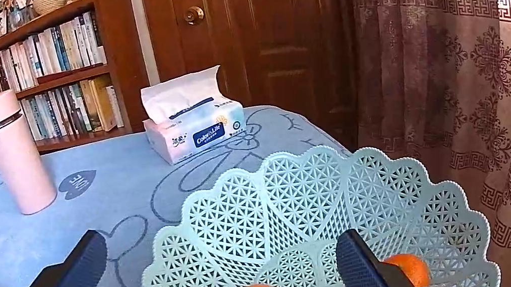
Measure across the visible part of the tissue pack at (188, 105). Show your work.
Physical size ≈ 10.8 cm
Endpoints: (179, 77), (203, 149)
Size in pixels = √((203 - 179)² + (149 - 77)²) = 76 px
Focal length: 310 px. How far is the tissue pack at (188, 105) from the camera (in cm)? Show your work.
Depth = focal length · physical size / size in pixels = 310 · 10.8 / 76 = 44.1 cm
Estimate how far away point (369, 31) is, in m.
0.774
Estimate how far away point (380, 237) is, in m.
0.212
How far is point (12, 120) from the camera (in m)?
0.326
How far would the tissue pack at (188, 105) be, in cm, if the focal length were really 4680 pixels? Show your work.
Depth = focal length · physical size / size in pixels = 4680 · 10.8 / 76 = 665.1 cm
